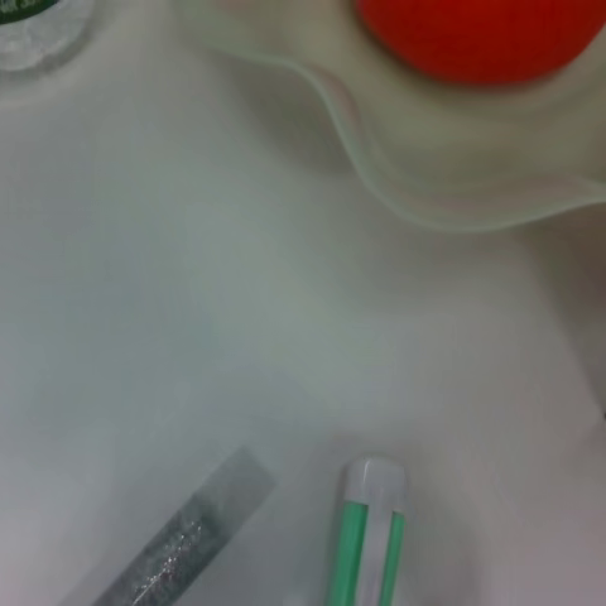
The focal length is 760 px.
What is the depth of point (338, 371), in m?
0.21
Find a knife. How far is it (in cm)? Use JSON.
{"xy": [375, 543], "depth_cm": 18.9}
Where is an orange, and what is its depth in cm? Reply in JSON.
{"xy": [480, 38], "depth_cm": 20.6}
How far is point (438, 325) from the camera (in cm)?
21.7
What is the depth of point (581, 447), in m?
0.21
